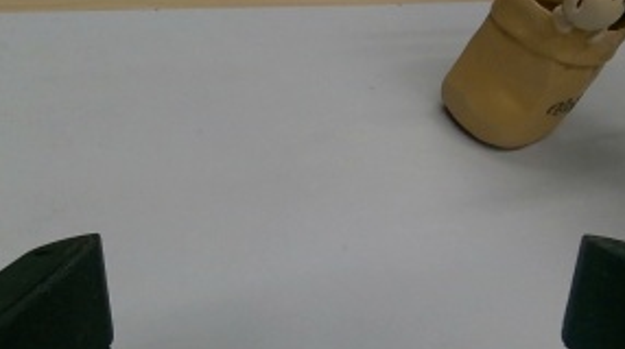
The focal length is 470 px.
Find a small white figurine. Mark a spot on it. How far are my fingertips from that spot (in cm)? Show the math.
Where the fingertips would meet: pixel (349, 273), depth ~ 11.2 cm
Small white figurine: pixel (593, 7), depth ~ 22.8 cm
Ahead = object depth - fingertip depth = 22.8 - 11.2 = 11.6 cm
Right of the fingertips ~ 13.0 cm
Down from the fingertips ~ -12.3 cm
Straight-line distance = sqrt(ahead**2 + right**2 + down**2) = sqrt(11.6**2 + 13.0**2 + (-12.3)**2) = 21.3 cm
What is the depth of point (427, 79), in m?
0.330
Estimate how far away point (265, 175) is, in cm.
24.4
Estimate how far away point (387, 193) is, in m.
0.252
